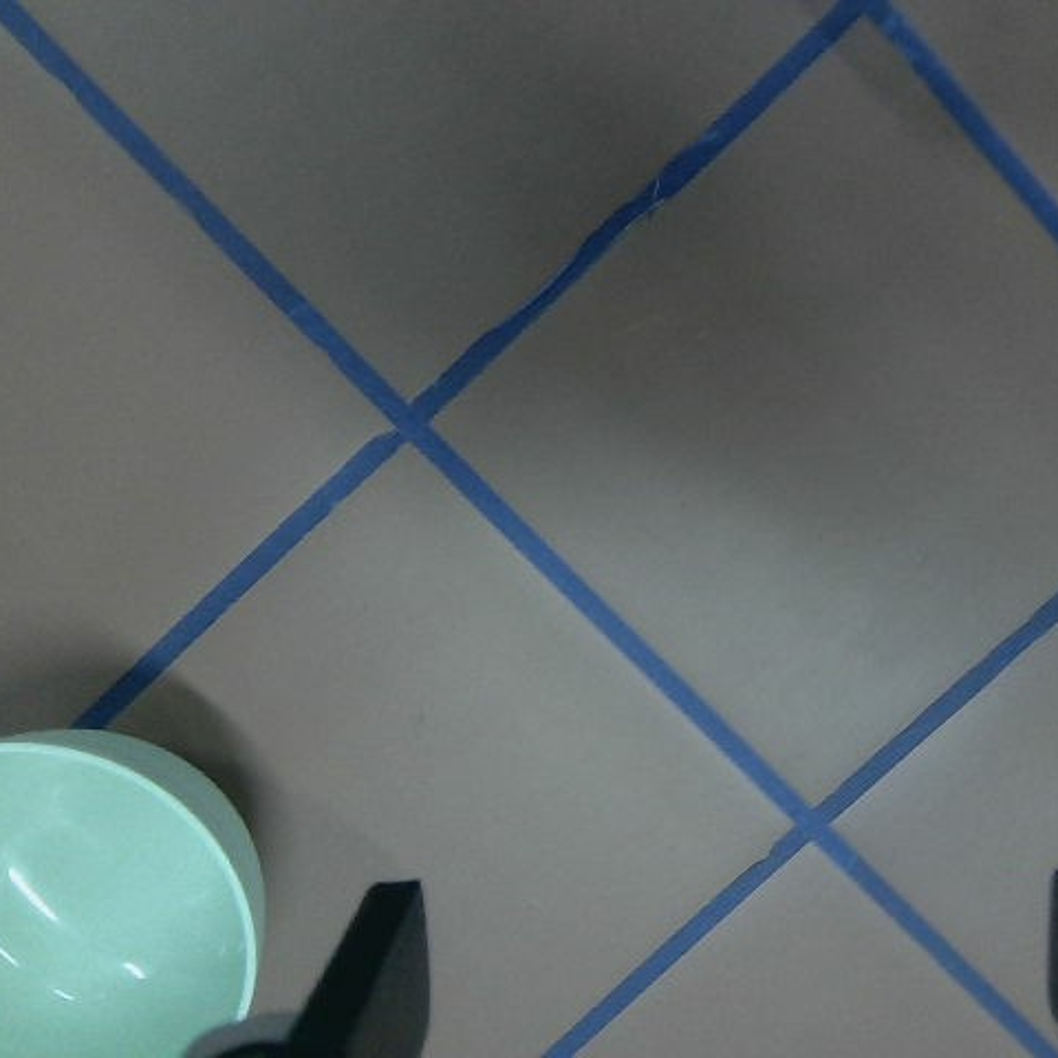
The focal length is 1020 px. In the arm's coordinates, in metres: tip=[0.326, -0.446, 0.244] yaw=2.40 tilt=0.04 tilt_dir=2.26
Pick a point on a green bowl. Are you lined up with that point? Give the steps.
Green bowl: at (100, 869)
Spot straight below the gripper: (660, 600)
Gap right in the picture ≈ -0.226 m
Gap up in the picture ≈ -0.098 m
Picture right, in the arm's axes = (cos(yaw), sin(yaw)) = (cos(2.40), sin(2.40)) = (-0.737, 0.675)
Picture up, in the arm's axes = (-sin(yaw), cos(yaw)) = (-0.675, -0.737)
Move = gap right × picture right + gap up × picture up = -0.226 × (-0.737, 0.675) + (-0.098) × (-0.675, -0.737) = (0.233, -0.080) m
Target = tip + move = (0.326, -0.446) + (0.233, -0.080) = (0.559, -0.526) m
Distance to move = √(0.233² + (-0.080)²) = 0.246 m
Lined up (within 0.02 m)? 0.246 ≥ 0.02, so no
